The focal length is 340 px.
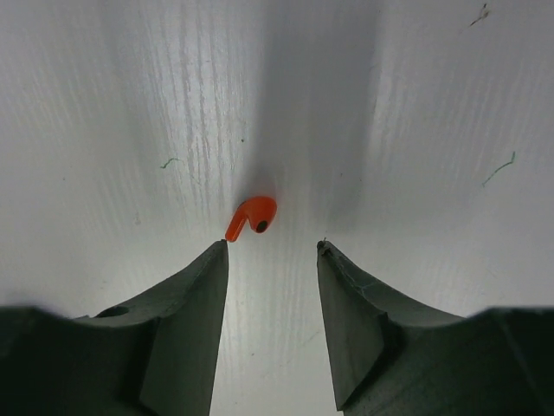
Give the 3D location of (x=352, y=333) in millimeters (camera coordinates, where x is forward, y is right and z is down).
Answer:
(84, 19, 31)

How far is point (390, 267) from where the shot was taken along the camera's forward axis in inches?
6.56

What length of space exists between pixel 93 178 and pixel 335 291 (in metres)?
0.117

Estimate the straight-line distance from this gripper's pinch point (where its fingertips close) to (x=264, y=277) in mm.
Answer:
33

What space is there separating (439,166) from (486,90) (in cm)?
3.2

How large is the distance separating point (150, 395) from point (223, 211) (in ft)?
0.322

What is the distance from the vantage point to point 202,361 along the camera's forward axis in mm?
97

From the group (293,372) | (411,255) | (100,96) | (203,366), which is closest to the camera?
(203,366)

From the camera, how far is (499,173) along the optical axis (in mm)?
136

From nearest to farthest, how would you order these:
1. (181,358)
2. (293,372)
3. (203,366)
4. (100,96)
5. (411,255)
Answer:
(181,358) < (203,366) < (100,96) < (411,255) < (293,372)

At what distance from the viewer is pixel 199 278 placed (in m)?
0.099

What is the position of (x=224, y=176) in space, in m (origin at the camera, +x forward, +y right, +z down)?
(0.146, -0.023, -0.014)

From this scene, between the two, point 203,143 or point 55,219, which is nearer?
point 203,143

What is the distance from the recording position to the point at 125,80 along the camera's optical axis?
0.126 meters

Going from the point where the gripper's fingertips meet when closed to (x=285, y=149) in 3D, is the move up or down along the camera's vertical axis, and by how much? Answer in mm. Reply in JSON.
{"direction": "up", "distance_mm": 41}

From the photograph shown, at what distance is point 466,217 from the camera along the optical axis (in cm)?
14.8

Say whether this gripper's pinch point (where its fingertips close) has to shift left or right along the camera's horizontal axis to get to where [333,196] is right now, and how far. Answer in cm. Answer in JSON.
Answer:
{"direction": "right", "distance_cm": 2.7}

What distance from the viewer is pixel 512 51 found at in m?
0.112

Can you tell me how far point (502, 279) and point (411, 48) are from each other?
12.3 centimetres

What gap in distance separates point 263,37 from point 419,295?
14.3 cm

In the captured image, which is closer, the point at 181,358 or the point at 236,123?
the point at 181,358

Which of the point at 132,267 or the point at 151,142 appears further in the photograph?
the point at 132,267

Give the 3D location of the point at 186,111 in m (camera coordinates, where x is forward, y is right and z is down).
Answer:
(0.131, -0.035, -0.038)

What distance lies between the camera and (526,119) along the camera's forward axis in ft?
0.405

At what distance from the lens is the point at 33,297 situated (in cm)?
19.9

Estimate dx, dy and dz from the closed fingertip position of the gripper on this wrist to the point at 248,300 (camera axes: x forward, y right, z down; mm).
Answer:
(38, -14, 34)

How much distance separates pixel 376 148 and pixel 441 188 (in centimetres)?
3.4
